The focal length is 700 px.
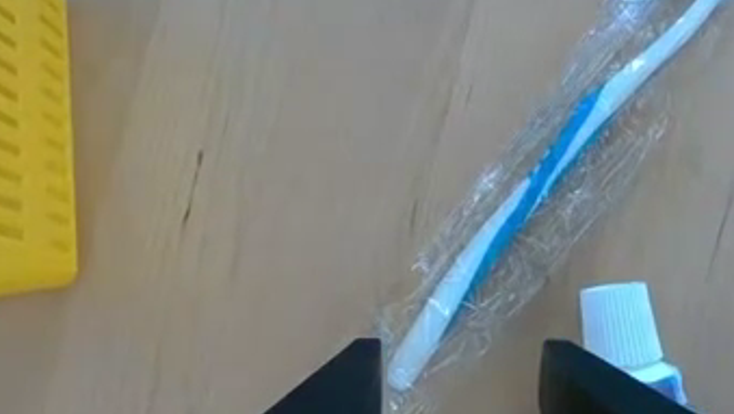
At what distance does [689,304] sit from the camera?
0.165 metres

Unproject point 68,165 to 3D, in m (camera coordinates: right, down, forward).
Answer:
(-0.085, -0.012, 0.204)

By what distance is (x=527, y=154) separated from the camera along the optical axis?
0.180 meters

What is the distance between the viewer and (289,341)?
0.611 feet

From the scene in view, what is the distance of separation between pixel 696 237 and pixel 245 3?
138mm

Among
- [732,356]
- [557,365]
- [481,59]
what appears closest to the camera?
[557,365]

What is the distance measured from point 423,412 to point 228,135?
0.305 ft

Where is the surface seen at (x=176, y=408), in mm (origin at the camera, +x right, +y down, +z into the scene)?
(-52, 55, 190)

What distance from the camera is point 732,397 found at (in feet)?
0.524

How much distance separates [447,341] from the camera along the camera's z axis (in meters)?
0.177

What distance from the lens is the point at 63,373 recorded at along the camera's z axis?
0.655ft

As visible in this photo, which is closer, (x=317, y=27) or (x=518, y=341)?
(x=518, y=341)

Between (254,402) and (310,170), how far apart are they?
0.064 metres

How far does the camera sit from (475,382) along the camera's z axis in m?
0.174

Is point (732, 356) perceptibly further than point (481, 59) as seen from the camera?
No

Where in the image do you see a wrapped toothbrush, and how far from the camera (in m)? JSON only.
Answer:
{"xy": [594, 124], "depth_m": 0.177}

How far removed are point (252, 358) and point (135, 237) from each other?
0.049 metres

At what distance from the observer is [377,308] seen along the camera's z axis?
0.599ft
